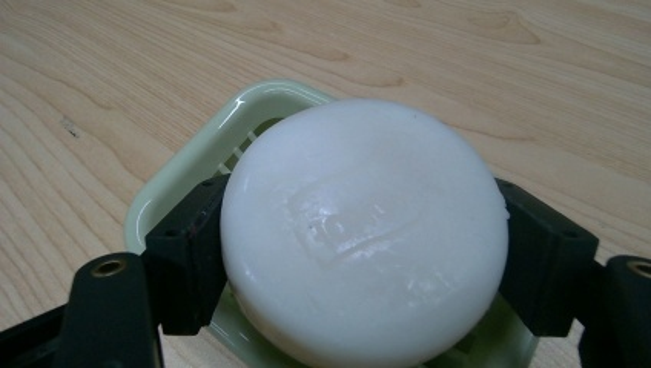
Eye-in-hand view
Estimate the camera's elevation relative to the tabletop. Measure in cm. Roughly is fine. 13
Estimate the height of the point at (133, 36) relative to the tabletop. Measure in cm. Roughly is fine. 0
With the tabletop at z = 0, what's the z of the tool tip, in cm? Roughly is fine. 2
